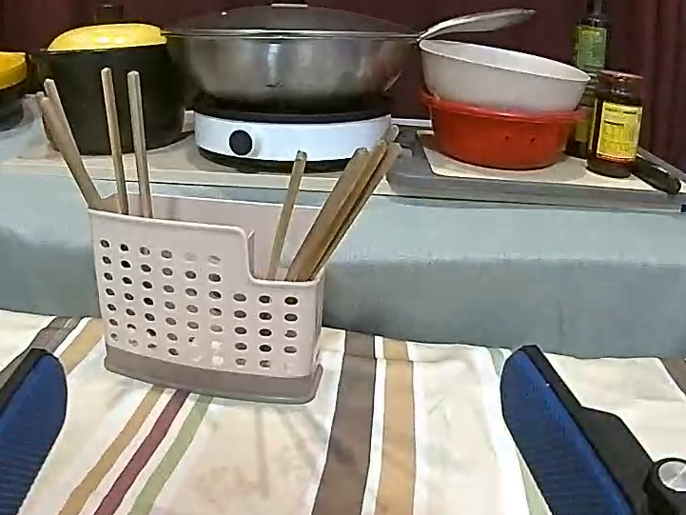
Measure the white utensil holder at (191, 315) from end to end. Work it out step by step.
Real size ~ 16.1 cm
Endpoints: (199, 392), (209, 199)
Apparent size = sqrt((209 - 199)**2 + (392 - 199)**2) = 193 px
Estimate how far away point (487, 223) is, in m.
0.605
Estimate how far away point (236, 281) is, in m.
0.430
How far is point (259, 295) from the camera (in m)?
0.431
